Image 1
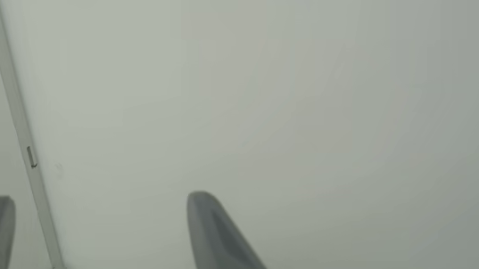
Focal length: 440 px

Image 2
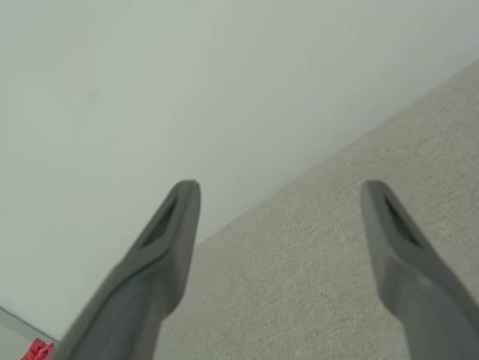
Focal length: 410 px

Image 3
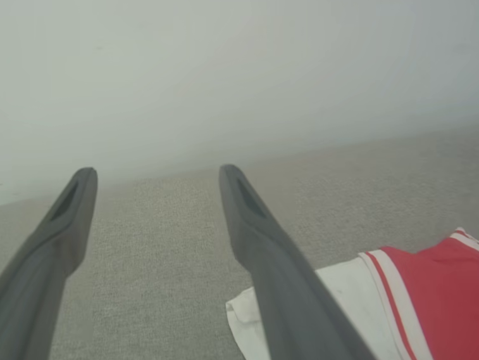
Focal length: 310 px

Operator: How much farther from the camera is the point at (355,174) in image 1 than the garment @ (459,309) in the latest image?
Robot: 29.5 centimeters
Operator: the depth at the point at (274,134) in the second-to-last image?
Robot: 67.7 centimeters
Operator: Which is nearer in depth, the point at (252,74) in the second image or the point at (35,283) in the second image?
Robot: the point at (252,74) in the second image
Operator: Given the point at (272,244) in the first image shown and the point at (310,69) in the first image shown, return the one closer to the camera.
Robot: the point at (310,69) in the first image shown
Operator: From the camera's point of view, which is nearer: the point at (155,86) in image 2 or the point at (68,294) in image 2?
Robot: the point at (155,86) in image 2
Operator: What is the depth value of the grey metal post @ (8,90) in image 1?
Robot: 57.2 centimeters
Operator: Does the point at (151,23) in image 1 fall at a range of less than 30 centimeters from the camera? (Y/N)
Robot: N
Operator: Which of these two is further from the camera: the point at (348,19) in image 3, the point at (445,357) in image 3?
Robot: the point at (348,19) in image 3
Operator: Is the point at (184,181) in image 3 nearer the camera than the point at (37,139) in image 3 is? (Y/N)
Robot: Y
